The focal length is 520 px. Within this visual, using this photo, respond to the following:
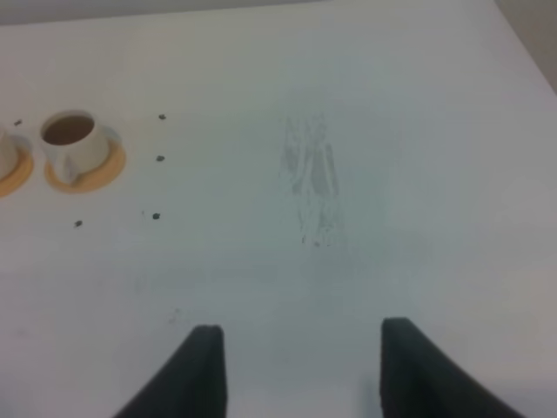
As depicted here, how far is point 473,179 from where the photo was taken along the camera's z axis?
0.468 meters

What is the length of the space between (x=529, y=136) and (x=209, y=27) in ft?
1.276

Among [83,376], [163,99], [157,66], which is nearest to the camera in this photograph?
[83,376]

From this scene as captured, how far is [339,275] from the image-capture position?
41.1cm

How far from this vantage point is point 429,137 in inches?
19.95

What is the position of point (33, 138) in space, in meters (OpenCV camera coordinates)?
(-0.244, -0.075, 0.531)

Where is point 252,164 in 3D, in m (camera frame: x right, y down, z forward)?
(-0.023, -0.046, 0.496)

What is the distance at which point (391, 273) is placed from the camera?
0.410 metres

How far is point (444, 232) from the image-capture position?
0.433 metres

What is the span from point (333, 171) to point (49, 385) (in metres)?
0.287

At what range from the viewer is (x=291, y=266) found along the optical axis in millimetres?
418

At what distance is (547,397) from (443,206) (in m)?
0.168

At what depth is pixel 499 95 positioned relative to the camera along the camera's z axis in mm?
542

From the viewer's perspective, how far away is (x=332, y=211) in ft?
1.488

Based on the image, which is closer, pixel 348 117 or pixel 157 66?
pixel 348 117

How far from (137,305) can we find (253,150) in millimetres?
188

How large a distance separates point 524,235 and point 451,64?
23.5cm

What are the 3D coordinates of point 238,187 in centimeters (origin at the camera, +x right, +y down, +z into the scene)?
(-3.5, -2.3, 47.7)

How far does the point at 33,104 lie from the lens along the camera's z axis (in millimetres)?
568

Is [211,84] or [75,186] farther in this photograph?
[211,84]

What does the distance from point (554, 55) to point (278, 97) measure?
0.971 ft

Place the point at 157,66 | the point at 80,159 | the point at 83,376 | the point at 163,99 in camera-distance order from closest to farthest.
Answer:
the point at 83,376, the point at 80,159, the point at 163,99, the point at 157,66

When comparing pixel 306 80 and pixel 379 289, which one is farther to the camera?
pixel 306 80
